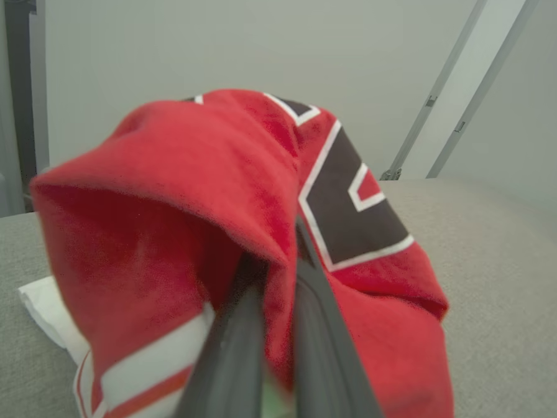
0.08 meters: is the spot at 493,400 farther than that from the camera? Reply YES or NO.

YES

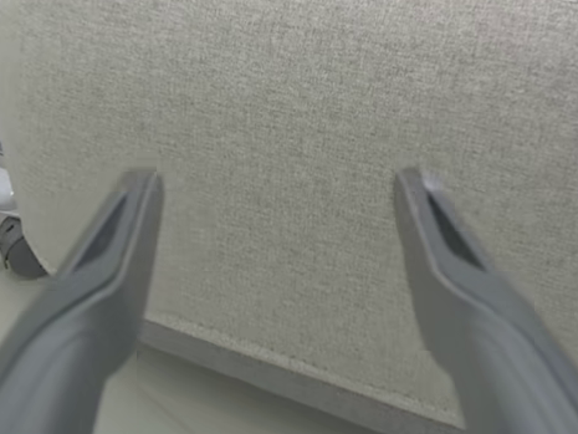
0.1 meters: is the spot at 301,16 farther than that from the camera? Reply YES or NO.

YES

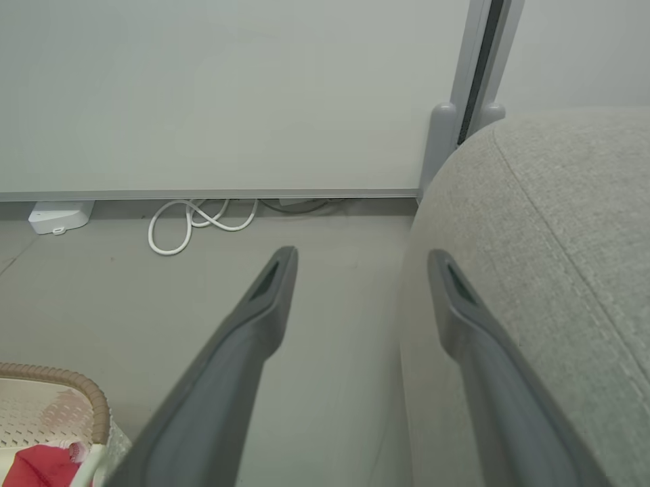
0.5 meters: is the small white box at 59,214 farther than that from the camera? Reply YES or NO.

YES

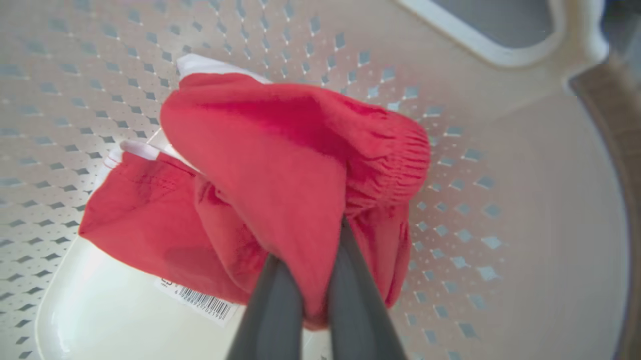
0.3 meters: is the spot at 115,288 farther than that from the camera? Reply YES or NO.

NO

